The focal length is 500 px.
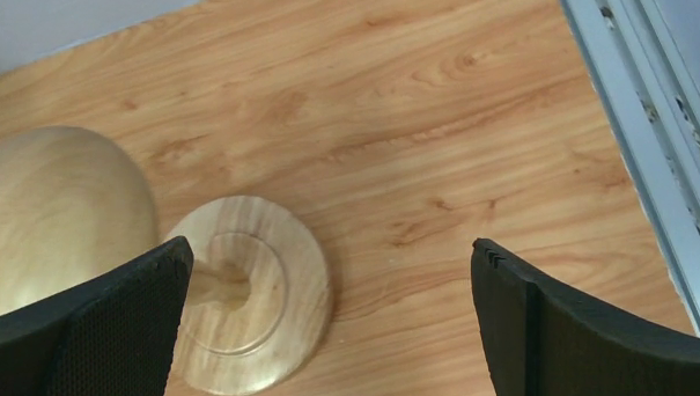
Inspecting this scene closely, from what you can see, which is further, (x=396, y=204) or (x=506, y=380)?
(x=396, y=204)

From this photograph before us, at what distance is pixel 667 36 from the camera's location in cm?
41.4

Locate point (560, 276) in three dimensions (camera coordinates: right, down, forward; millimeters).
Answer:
(152, 56, 358)

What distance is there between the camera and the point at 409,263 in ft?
1.260

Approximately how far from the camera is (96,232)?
0.627 feet

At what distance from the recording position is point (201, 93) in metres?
0.462

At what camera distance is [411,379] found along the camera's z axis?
365 millimetres

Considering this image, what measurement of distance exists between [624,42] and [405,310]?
11.21 inches

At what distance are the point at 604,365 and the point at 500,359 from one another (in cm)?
5.1

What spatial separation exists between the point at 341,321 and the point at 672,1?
1.238 feet

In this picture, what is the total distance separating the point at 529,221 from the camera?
0.371 metres

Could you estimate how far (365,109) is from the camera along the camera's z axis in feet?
1.382

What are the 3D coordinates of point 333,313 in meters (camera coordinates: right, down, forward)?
(-0.012, 0.089, 0.388)

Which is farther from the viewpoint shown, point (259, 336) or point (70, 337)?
point (259, 336)

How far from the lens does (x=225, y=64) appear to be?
18.23 inches

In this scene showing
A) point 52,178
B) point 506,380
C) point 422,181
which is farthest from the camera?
point 422,181

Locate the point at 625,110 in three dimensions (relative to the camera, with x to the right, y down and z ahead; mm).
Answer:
(217, -69, 388)

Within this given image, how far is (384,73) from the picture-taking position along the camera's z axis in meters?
0.424

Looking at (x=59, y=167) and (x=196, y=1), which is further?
(x=196, y=1)

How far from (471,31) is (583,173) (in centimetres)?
14.9

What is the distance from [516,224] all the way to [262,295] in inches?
7.82

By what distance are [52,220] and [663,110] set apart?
16.65 inches

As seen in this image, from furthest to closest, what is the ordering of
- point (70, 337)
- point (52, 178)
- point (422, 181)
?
point (422, 181) > point (52, 178) > point (70, 337)
